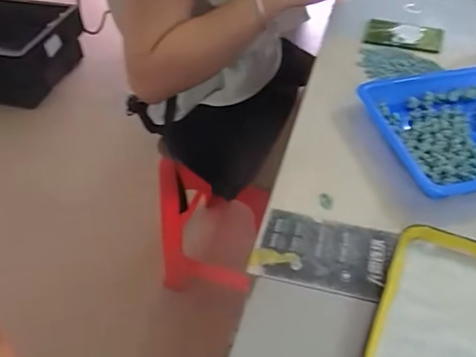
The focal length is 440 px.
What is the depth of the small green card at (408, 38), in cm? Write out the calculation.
Endpoints: (364, 30), (443, 42)
Actual size ≈ 10.7 cm
Size in pixels = √((443 − 364)² + (42 − 30)²) = 80 px
Depth = focal length × actual size ÷ size in pixels = 440 × 10.7 ÷ 80 = 58.9 cm
